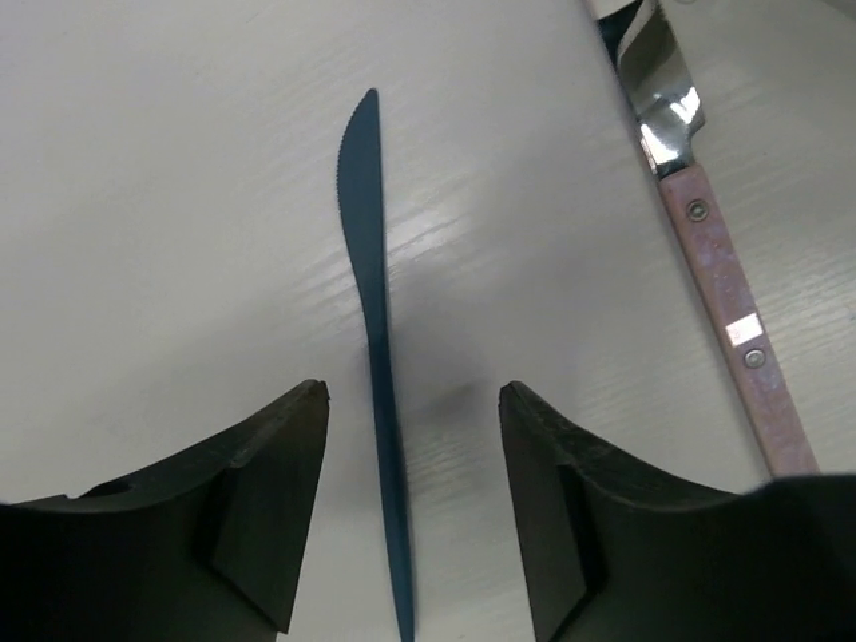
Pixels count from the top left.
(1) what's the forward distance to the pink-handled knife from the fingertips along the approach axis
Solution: 6.5 cm
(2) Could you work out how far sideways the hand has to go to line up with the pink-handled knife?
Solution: 6.6 cm right
